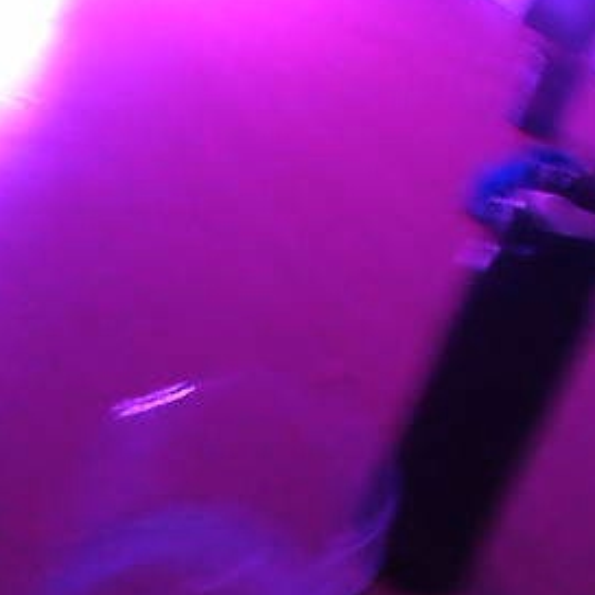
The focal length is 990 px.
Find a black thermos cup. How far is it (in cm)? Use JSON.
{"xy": [523, 320], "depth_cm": 43.7}
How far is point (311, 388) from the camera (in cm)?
61.7
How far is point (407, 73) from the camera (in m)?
1.239
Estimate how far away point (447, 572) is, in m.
0.493
